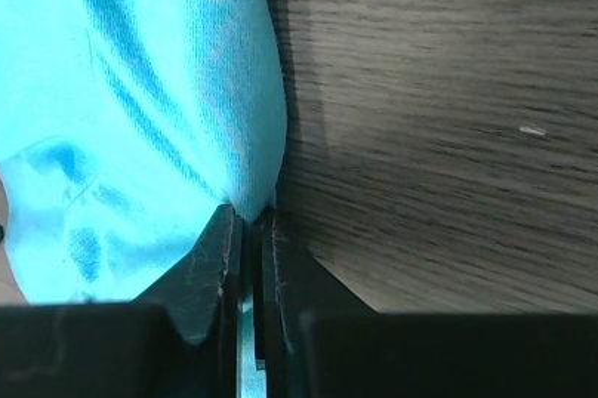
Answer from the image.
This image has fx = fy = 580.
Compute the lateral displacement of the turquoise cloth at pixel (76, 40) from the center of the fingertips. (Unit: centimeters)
left: 5.1
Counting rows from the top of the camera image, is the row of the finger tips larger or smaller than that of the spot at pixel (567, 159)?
larger
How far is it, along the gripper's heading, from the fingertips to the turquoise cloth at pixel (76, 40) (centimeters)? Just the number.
4.5
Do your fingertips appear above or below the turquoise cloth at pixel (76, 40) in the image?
below
